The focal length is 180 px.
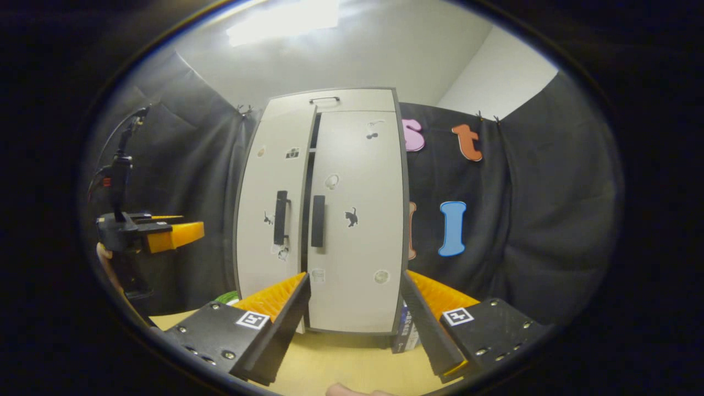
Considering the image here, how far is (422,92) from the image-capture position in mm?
1814

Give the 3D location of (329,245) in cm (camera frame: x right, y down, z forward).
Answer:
(-6.2, 12.2, 43.2)

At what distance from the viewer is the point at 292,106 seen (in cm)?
57.2

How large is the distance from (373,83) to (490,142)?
1.573 m

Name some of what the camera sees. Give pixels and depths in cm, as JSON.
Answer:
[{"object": "small box", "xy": [404, 330], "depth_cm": 38.3}]

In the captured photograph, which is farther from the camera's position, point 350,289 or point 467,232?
point 467,232

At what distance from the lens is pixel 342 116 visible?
533 millimetres

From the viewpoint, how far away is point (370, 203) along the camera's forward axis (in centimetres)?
45.1

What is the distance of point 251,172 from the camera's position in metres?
0.489

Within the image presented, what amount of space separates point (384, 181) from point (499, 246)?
0.917 meters

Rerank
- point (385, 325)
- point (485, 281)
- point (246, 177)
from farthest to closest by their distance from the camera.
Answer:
1. point (485, 281)
2. point (246, 177)
3. point (385, 325)

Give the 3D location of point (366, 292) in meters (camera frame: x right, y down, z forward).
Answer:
(0.033, 0.265, 0.404)

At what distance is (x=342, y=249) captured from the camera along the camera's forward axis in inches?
16.75

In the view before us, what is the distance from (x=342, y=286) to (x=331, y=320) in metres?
0.135

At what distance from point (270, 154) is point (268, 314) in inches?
21.13

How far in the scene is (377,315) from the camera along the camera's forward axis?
386mm

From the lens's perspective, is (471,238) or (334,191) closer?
(334,191)

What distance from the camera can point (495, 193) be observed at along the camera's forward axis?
0.801 meters
